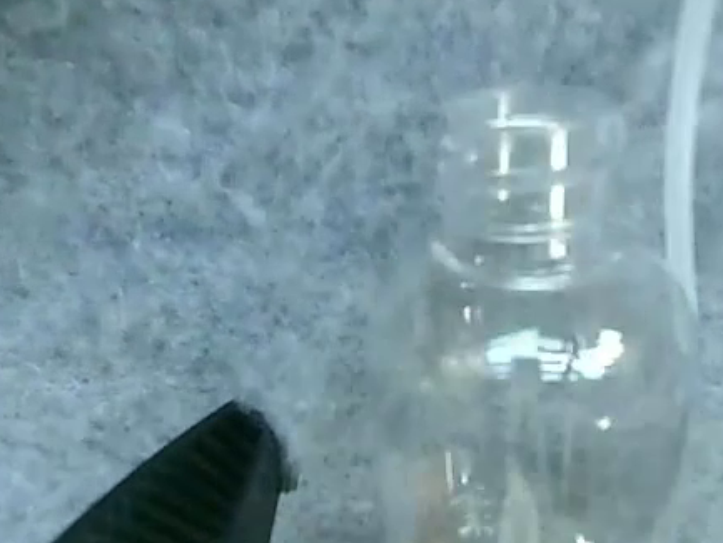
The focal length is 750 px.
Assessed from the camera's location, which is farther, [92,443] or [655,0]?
[92,443]

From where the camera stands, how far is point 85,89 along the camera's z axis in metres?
0.102

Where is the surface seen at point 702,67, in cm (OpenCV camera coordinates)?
(4.3, -2.6, 9.9)

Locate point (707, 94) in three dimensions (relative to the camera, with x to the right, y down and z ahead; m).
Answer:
(0.044, -0.023, 0.100)

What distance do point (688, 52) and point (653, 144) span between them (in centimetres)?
1.2

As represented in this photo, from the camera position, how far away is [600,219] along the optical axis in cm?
11.0

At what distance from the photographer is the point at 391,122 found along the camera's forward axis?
10.3cm

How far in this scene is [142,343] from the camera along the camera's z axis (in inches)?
4.74

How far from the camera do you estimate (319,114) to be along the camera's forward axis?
10.3 centimetres

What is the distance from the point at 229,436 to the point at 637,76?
7.7 centimetres

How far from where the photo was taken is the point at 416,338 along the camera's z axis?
4.67 inches

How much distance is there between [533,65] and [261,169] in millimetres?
39

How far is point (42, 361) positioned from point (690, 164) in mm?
103

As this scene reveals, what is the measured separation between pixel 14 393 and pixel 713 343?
0.371 feet

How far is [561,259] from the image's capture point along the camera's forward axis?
11.3cm

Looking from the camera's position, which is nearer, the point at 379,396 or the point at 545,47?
the point at 545,47

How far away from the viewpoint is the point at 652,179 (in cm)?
10.6

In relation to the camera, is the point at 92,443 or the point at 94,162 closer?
the point at 94,162

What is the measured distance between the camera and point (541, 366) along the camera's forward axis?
116 mm

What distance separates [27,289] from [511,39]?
0.081m

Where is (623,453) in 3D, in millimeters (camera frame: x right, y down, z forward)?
(43, 30, 126)
